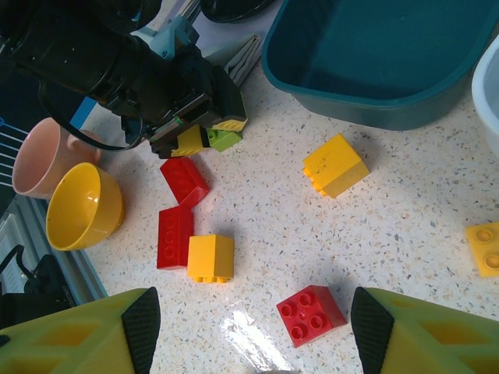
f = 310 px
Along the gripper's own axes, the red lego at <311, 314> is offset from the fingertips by 1.6 inches to the right, 3.9 inches down and 3.3 inches forward.
